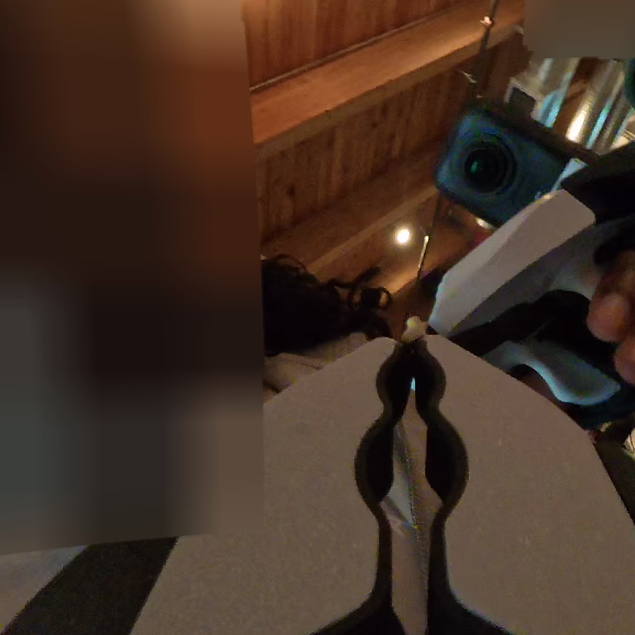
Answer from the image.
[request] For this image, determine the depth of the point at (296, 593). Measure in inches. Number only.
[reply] 2.7
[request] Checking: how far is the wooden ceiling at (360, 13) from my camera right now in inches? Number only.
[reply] 162.8
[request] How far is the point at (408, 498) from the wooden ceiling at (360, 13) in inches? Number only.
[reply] 170.5
